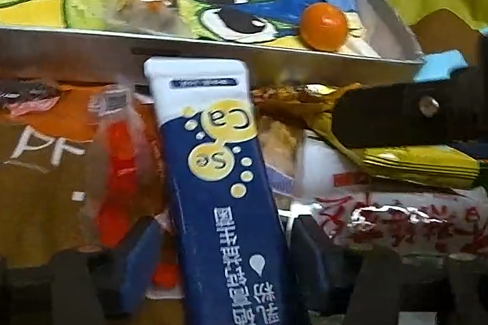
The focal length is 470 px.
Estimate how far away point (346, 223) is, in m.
0.165
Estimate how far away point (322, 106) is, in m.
0.232
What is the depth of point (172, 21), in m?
0.252
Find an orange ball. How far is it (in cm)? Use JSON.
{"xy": [324, 22], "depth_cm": 29.5}
